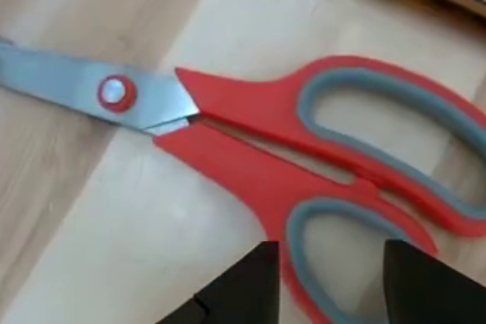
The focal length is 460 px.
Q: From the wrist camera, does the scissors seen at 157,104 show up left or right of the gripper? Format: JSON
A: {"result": "left"}
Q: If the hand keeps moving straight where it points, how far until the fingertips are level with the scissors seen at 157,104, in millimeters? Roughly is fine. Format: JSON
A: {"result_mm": 39}
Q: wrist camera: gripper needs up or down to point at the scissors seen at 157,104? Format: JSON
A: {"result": "up"}
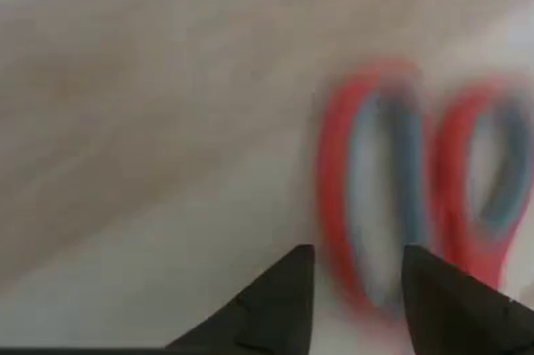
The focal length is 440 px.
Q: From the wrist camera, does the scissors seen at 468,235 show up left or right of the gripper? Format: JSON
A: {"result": "right"}
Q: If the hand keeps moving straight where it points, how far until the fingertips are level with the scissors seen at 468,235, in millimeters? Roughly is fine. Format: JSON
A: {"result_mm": 25}
